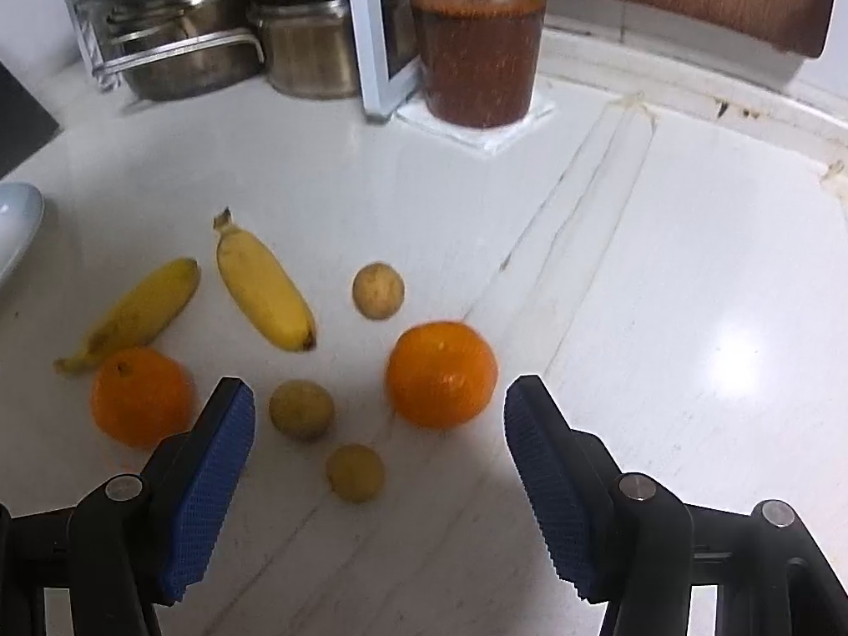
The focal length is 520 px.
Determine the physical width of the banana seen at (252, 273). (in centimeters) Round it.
About 3 centimetres
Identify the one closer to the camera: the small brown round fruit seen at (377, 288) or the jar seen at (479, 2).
The small brown round fruit
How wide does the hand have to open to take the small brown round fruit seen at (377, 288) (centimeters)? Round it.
About 3 centimetres
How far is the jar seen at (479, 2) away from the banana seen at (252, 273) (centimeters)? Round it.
About 23 centimetres
